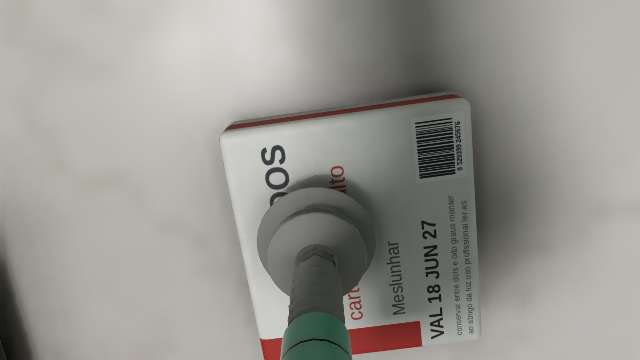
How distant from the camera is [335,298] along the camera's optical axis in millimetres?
143

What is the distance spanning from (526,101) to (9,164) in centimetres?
23.3

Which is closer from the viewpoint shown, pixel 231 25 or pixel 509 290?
pixel 231 25

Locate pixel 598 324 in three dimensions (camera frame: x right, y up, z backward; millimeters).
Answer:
(141, -73, -253)

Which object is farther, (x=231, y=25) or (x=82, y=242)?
(x=82, y=242)

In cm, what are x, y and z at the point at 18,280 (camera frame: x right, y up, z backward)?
(-14.8, -4.9, -24.5)

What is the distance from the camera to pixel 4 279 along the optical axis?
0.803ft

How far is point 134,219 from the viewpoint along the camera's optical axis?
0.772 ft

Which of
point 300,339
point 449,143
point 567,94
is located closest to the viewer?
point 300,339

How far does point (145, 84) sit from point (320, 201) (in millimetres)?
97

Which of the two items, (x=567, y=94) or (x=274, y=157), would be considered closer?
(x=274, y=157)

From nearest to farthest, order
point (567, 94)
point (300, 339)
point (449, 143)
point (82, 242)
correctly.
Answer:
point (300, 339), point (449, 143), point (567, 94), point (82, 242)

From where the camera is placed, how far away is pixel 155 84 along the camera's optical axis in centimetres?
21.6

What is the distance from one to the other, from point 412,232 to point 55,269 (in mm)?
172

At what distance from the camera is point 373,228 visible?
18.7 cm

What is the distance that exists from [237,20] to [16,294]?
6.82 inches

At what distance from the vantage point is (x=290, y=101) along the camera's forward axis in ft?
0.717

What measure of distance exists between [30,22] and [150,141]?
0.222ft

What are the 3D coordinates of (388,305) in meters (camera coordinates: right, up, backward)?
(0.030, -0.055, -0.218)

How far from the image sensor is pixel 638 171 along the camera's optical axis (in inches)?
9.01

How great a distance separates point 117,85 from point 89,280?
9.8 centimetres

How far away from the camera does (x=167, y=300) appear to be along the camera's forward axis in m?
0.248

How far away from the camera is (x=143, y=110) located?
22.0 cm
